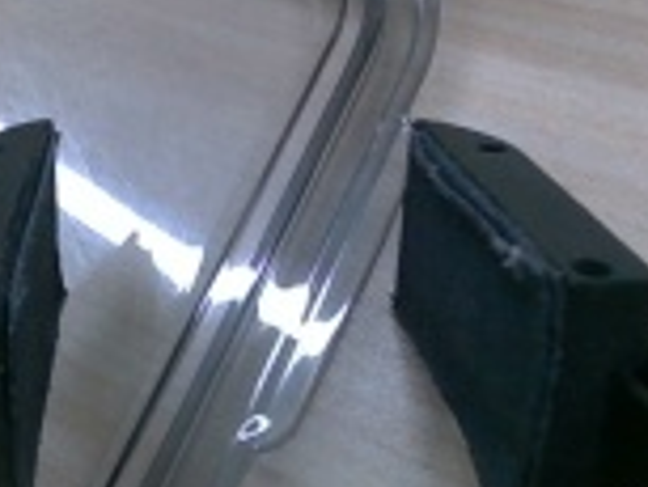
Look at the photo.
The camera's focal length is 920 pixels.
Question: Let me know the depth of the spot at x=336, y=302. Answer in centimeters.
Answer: 11.6 cm.

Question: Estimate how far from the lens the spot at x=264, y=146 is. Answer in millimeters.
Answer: 124 mm.

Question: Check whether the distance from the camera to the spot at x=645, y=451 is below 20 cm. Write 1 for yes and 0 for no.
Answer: 1

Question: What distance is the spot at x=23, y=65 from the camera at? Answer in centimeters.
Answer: 13.0 cm.

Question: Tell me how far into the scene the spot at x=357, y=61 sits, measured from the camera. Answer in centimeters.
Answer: 12.7 cm.

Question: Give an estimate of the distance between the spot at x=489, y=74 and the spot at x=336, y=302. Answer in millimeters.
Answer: 37 mm.

